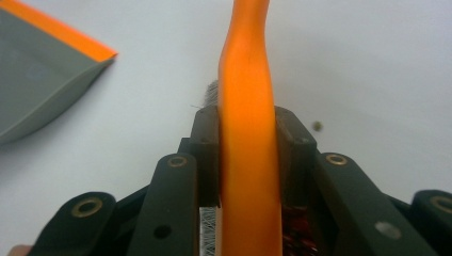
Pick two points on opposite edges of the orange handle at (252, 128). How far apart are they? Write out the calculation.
Actual span ~ 2.0 cm
Edge pixels: (220, 128), (274, 128)
Apparent span = 274 - 220 = 54 px
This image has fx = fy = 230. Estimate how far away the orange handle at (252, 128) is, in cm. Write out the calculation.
Distance = focal length * actual span / apparent span = 230 * 2.0 / 54 = 8.5 cm
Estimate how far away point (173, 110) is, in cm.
17.0
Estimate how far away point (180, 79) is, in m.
0.177
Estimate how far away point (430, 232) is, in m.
0.055
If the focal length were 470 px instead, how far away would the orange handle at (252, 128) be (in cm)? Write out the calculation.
Distance = focal length * actual span / apparent span = 470 * 2.0 / 54 = 17.4 cm
